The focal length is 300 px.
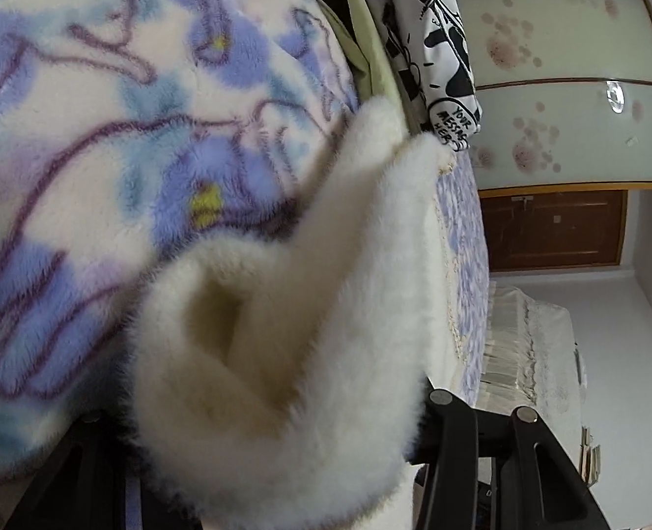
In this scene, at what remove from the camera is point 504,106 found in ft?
4.96

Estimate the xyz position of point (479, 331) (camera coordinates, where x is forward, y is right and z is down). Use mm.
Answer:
(820, 467, 198)

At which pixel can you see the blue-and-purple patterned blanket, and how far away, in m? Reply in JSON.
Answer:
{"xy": [86, 150], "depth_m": 0.055}

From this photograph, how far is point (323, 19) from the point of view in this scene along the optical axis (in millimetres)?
153

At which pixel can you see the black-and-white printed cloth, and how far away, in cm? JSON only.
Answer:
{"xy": [430, 27], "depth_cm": 16.5}

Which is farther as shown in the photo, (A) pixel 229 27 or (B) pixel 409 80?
(B) pixel 409 80

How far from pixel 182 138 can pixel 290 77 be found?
7.2 centimetres

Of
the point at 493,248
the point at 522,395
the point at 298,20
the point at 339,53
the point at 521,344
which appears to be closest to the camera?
the point at 298,20

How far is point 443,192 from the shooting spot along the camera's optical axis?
1.367 ft

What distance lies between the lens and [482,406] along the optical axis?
1.20m

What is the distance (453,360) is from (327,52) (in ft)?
1.33

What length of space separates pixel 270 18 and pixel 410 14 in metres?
0.12

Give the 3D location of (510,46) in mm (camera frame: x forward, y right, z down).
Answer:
(1252, 1175, -1334)

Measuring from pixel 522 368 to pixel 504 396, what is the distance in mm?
229

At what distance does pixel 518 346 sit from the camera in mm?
1453

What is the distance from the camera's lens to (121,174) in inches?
2.61

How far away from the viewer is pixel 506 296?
179.9cm

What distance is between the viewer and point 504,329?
157.2 centimetres

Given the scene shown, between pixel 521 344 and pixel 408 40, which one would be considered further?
pixel 521 344
